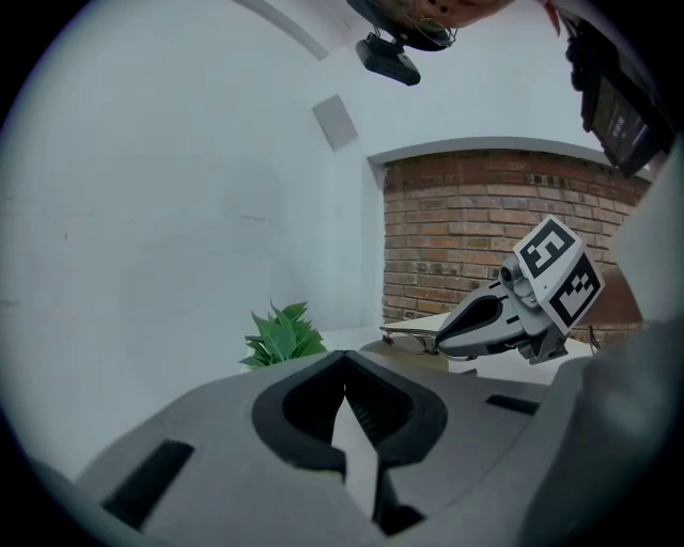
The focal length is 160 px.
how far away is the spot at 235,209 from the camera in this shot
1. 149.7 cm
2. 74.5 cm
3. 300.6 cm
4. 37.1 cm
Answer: 4. 37.1 cm
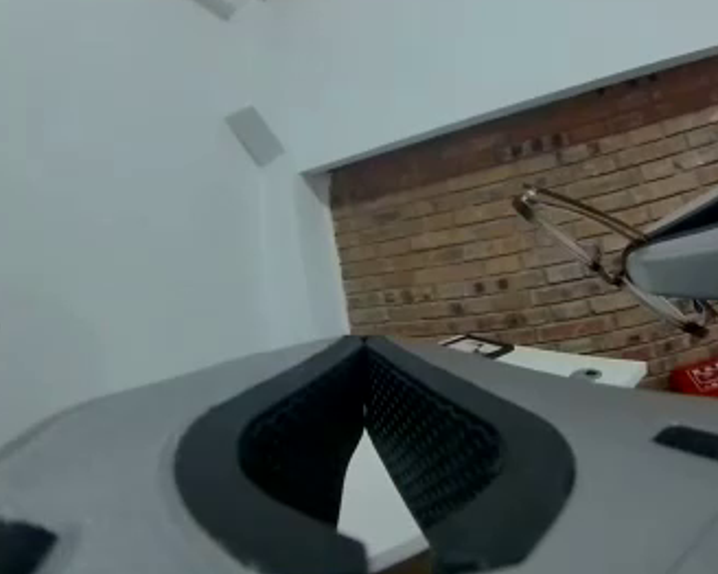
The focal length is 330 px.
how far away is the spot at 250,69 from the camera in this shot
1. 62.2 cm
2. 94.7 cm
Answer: 2. 94.7 cm
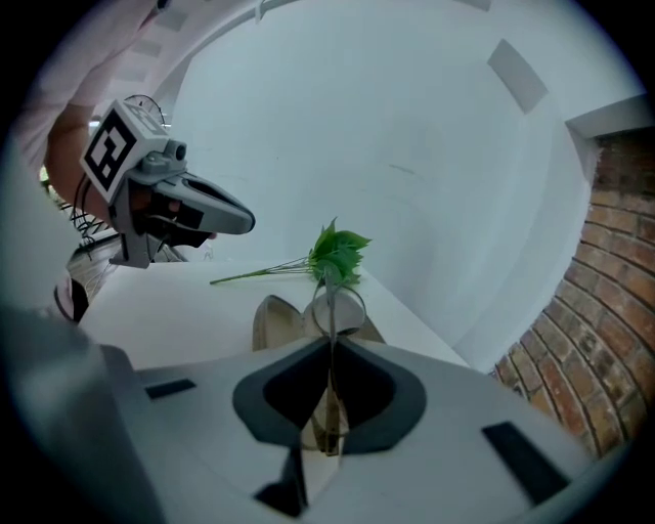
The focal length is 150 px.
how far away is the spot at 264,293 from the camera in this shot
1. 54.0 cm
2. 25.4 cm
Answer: 2. 25.4 cm
